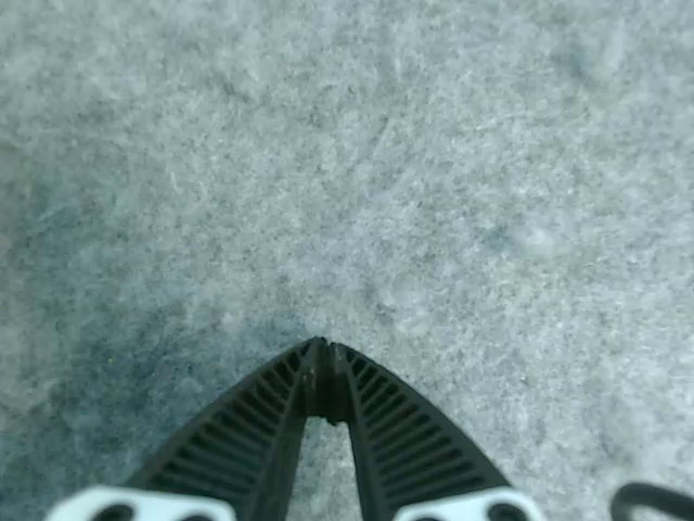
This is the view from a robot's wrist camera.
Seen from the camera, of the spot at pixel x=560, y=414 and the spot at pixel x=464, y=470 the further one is the spot at pixel x=560, y=414.
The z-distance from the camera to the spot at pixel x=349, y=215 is 5.6 inches.
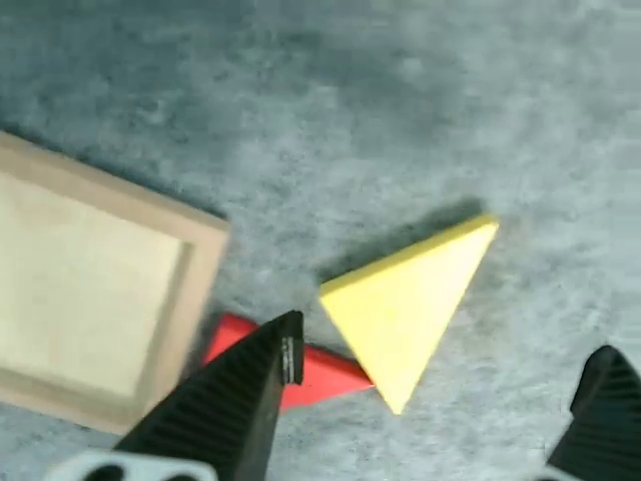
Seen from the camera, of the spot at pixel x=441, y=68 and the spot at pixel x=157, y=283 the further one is the spot at pixel x=157, y=283.
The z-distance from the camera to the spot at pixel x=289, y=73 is 5.5 inches.
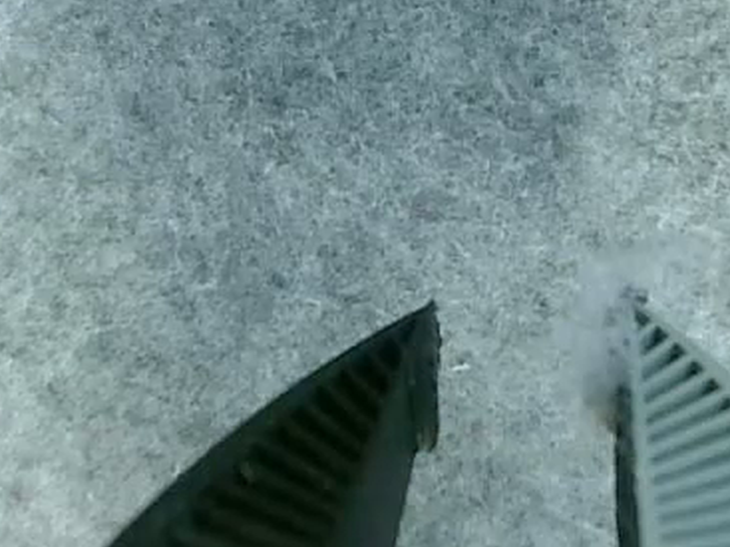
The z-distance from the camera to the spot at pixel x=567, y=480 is 6.4 inches.
